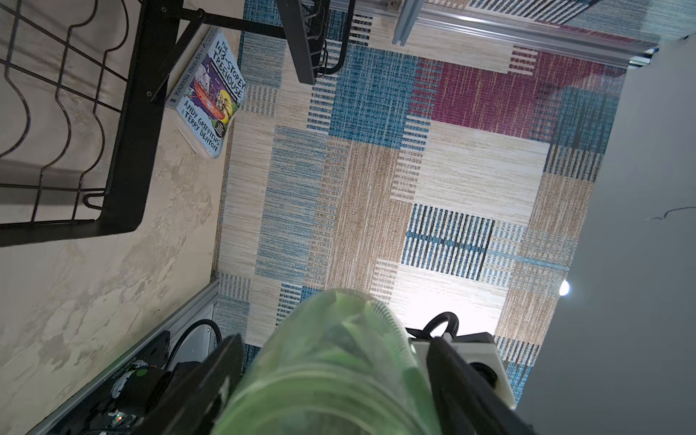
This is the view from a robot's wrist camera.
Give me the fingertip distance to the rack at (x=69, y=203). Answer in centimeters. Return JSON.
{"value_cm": 34.2}
